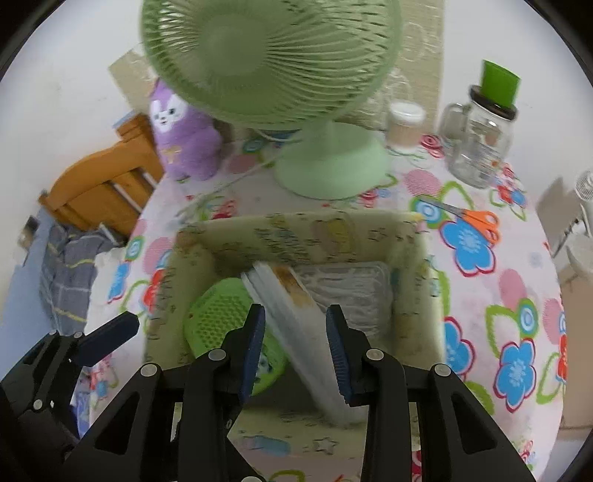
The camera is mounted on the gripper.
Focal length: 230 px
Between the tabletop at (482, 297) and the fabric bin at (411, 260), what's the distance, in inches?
5.3 inches.
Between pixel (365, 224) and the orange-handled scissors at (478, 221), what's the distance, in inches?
8.2 inches.
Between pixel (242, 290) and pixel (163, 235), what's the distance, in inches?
9.2 inches.
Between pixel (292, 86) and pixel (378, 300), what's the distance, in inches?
6.7 inches.
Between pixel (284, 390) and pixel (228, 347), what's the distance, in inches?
5.0 inches.
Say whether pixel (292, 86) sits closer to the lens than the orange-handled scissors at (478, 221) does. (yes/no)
Yes.
